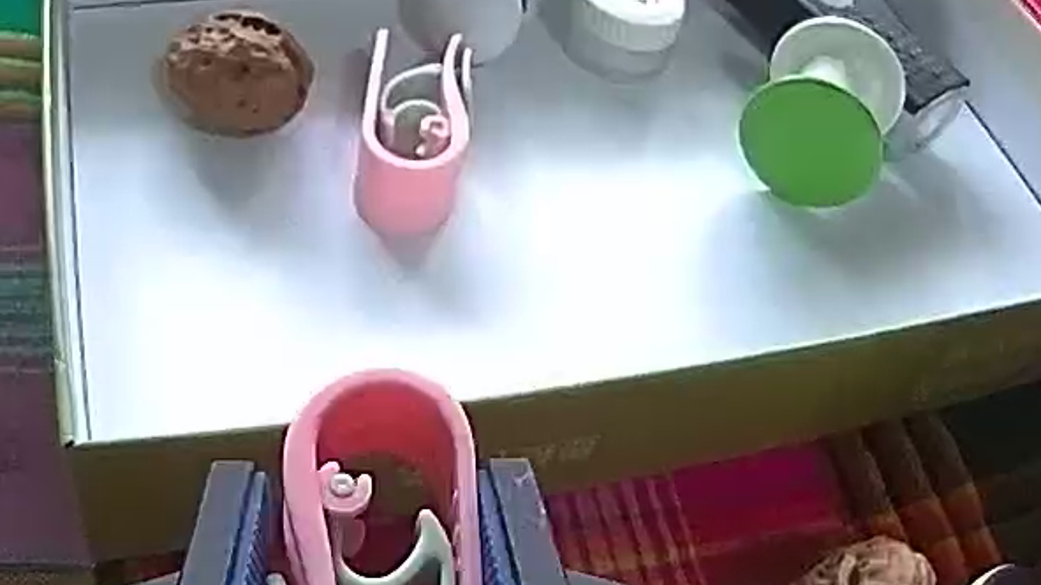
Prompt: Ignore everything else; how wide is the walnut at pixel <235, 74>? Roughly is fine.
Response: 0.03 m

Prompt: How long would a straight line from the pink clip at pixel <420, 113> to the walnut at pixel <235, 74> be? Roughly is fine.
Response: 0.04 m

Prompt: Could you estimate how far the walnut at pixel <235, 74> is from the camera? Roughly is fine.
Response: 0.21 m

